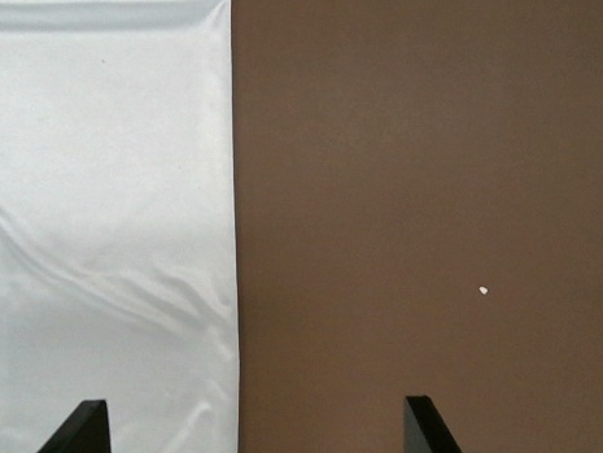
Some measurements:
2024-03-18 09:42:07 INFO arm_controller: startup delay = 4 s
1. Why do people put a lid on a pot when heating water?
A lid keeps the heat in, so the water boils sooner.
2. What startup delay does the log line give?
4 s
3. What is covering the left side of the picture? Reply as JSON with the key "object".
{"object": "white cloth"}
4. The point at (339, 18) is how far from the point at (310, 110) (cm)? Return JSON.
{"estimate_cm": 10.9}
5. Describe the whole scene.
A smooth, slightly wrinkled white cloth covers the left side, next to a plain brown surface on the right. A tiny white speck lies on the brown surface. Two dark gripper fingers poke in at the bottom edge.
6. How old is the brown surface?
Can't tell from the photo.
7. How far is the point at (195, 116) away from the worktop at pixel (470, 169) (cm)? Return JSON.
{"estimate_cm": 32.9}
